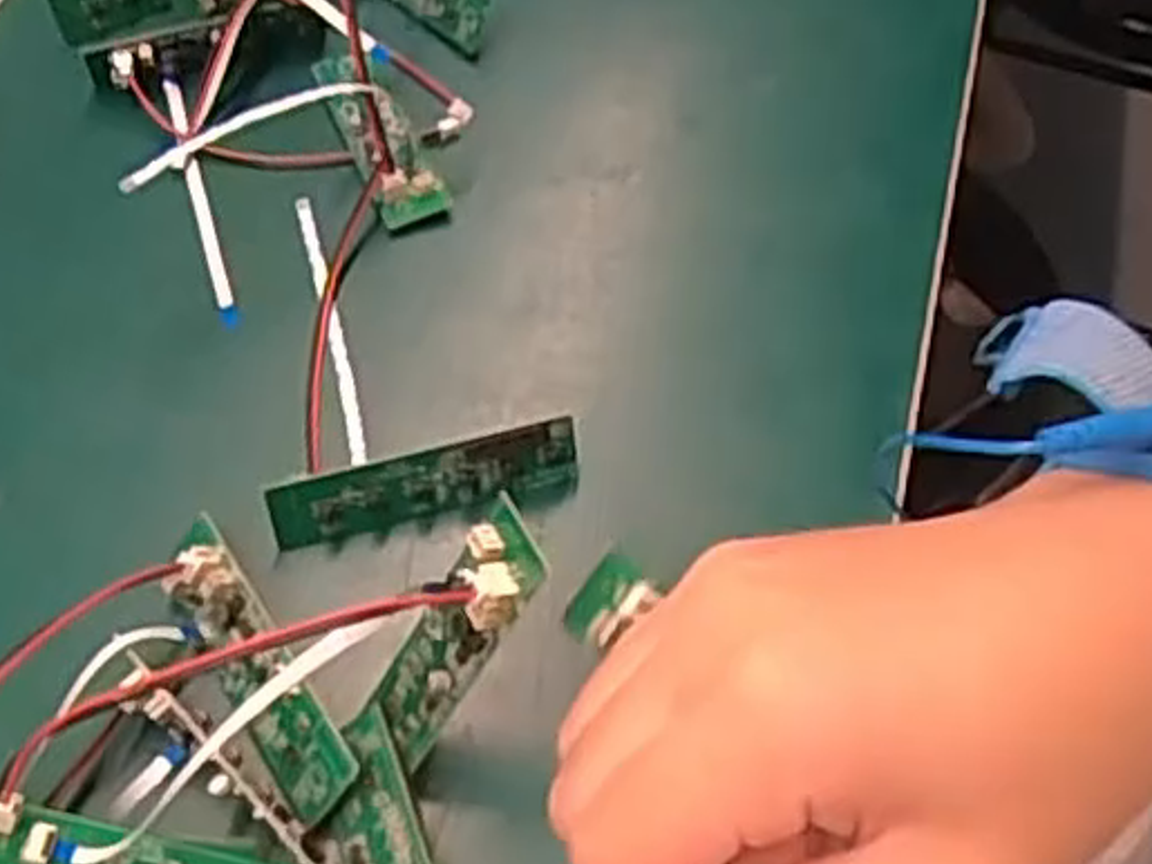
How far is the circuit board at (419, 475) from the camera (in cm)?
37.1
